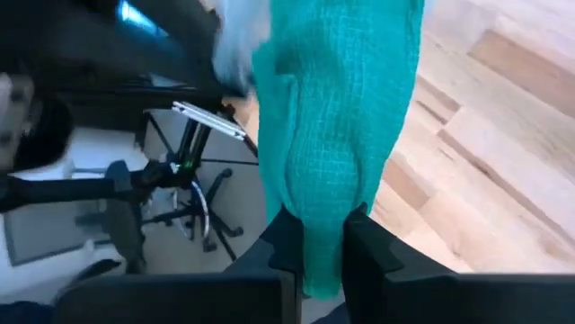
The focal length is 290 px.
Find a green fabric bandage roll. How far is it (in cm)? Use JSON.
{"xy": [334, 62], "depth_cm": 8.0}
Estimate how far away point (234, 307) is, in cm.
3.6
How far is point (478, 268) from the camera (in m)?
0.329
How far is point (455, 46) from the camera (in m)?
0.322
